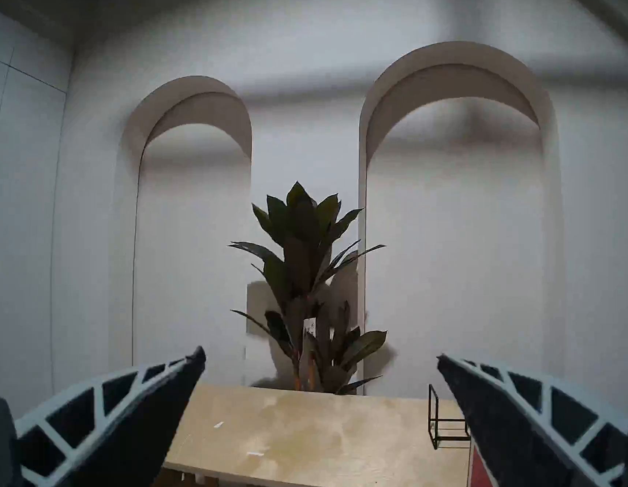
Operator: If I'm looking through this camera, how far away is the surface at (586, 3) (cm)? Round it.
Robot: It's roughly 131 cm from the lens.
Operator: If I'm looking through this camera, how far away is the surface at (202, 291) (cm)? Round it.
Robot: It's roughly 186 cm from the lens.
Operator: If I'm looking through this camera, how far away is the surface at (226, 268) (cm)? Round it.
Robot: It's roughly 183 cm from the lens.
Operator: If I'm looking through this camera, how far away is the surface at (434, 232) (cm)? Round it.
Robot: It's roughly 159 cm from the lens.
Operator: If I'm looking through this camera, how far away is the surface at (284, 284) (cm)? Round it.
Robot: It's roughly 132 cm from the lens.
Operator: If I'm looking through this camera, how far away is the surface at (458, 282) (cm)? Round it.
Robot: It's roughly 154 cm from the lens.
